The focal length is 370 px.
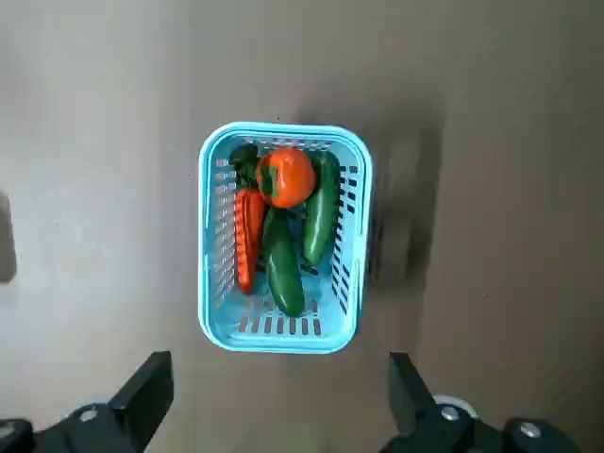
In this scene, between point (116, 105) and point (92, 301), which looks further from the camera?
point (92, 301)

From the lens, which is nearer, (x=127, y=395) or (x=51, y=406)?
(x=127, y=395)

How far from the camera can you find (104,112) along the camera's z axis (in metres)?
0.542

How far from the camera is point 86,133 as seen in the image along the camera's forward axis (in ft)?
1.791

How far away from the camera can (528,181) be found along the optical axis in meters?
0.581

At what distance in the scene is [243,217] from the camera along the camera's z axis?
0.537m

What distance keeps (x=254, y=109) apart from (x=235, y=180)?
0.362 ft

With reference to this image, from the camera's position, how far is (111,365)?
0.613 m

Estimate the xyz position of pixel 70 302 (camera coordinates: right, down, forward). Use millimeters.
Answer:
(-380, 121, 591)

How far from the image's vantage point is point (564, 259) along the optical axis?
60.5 cm

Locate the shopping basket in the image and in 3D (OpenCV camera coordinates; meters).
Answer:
[274,342], at (-0.036, 0.140, 0.449)

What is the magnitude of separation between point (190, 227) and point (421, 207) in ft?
1.210

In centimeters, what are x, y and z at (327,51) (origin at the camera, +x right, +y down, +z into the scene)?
(3.6, -26.1, 53.7)

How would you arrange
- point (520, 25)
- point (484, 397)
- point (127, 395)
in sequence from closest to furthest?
point (127, 395) → point (520, 25) → point (484, 397)

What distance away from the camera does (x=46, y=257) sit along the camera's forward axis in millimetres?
577

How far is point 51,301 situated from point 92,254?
4.24 inches

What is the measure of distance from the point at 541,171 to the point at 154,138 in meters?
0.607

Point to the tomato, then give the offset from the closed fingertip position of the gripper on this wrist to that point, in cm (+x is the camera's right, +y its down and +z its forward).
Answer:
[284,176], offset (-1.6, -12.3, 33.1)

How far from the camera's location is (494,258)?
0.601 metres
